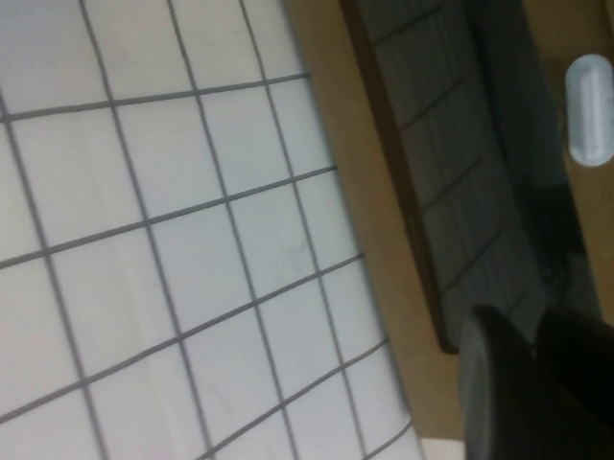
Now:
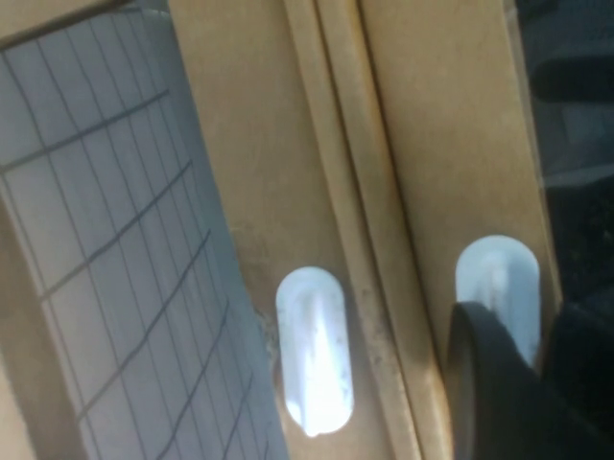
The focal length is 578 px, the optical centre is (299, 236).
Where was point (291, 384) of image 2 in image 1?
[574, 135]
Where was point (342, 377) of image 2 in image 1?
[610, 124]
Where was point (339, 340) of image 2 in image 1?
[608, 100]
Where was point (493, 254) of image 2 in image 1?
out of view
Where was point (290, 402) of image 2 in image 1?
[573, 149]
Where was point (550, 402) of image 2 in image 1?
on the gripper
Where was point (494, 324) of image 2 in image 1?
on the gripper
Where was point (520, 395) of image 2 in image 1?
on the gripper
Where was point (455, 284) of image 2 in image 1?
out of view
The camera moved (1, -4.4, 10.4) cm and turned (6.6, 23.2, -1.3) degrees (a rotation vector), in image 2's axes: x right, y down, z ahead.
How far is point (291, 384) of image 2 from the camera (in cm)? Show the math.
In image 1: (574, 135)
Lens distortion: small
Without the rotation = (574, 135) rotated by (-6.6, -23.2, 1.3) degrees = (321, 213)
Disparity in y = 213 - 384 = -171 px
Pixels from centre = 213 - 236 = -23 px
Depth = (focal length × move down - pixels from centre × move ahead) / disparity = (578 × (-4.4) - (-23) × 10.4) / (-171) = (-2543.2 - (-239.2)) / (-171) = -2304 / (-171) = 13.5 cm
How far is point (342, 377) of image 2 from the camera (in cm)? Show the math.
In image 1: (610, 124)
Lens distortion: small
Without the rotation = (610, 124) rotated by (-6.6, -23.2, 1.3) degrees = (349, 205)
Disparity in y = 205 - 377 = -172 px
Pixels from centre = 205 - 236 = -31 px
Depth = (focal length × move down - pixels from centre × move ahead) / disparity = (578 × (-4.4) - (-31) × 10.4) / (-172) = (-2543.2 - (-322.4)) / (-172) = -2220.8 / (-172) = 12.9 cm
